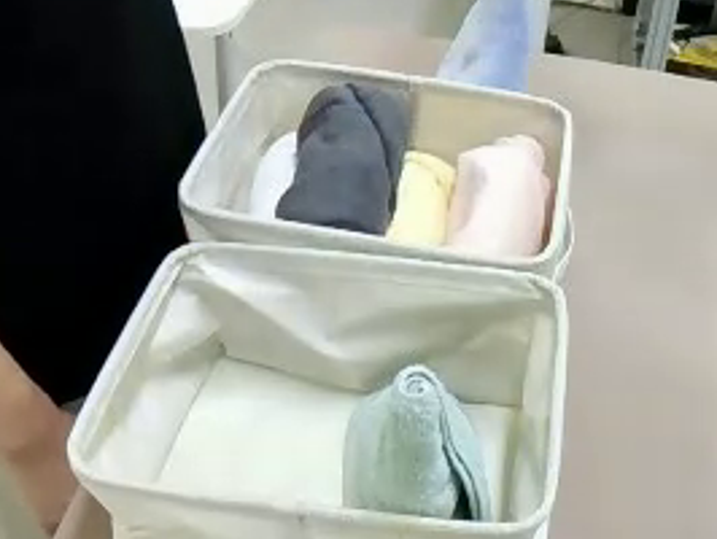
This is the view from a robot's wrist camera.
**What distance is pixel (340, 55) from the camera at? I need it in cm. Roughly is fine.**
Roughly 115 centimeters.

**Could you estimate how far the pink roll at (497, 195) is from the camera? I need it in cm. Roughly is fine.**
77 centimeters from the camera.

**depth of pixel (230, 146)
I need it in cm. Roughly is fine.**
About 79 centimeters.

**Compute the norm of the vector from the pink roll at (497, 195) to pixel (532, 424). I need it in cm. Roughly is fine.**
Just about 22 centimeters.

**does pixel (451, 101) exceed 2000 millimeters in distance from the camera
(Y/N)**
N.

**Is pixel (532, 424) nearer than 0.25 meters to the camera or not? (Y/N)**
N.

